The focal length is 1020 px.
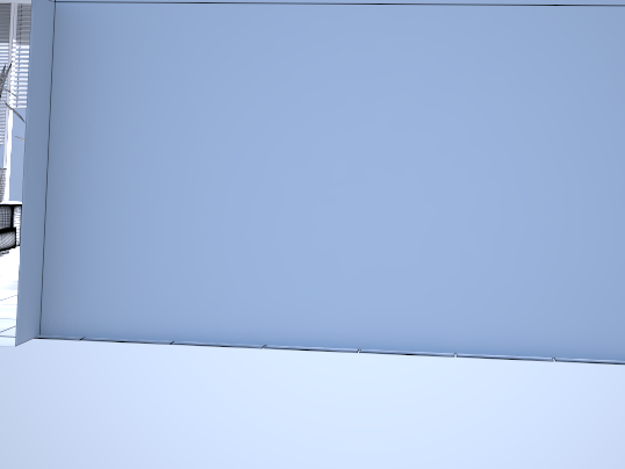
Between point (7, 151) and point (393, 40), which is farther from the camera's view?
point (7, 151)

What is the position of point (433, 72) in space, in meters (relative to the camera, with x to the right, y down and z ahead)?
(0.78, -1.03, 6.51)

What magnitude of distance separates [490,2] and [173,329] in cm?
296

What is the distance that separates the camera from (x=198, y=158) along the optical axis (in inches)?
268

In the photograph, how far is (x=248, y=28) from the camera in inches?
263

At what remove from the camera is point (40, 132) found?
681cm

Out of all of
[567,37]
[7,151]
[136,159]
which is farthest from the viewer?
[7,151]

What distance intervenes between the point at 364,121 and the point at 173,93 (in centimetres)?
129

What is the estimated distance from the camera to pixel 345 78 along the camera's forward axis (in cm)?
660

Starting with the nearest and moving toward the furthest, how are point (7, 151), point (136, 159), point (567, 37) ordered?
point (567, 37)
point (136, 159)
point (7, 151)

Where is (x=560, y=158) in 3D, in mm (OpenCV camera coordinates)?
(1569, -470, 6432)

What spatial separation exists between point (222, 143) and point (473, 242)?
5.75ft

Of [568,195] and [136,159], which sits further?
[136,159]

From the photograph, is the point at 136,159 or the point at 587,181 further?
the point at 136,159

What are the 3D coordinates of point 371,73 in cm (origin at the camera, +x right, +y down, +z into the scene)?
(38, -103, 657)

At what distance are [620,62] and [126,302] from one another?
357 cm

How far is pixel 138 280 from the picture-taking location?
273 inches

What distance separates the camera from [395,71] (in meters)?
6.55

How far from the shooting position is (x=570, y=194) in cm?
644

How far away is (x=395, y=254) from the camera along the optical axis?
262 inches

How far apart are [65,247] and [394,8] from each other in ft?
8.84

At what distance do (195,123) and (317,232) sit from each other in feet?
3.54

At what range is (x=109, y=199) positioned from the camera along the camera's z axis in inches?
272
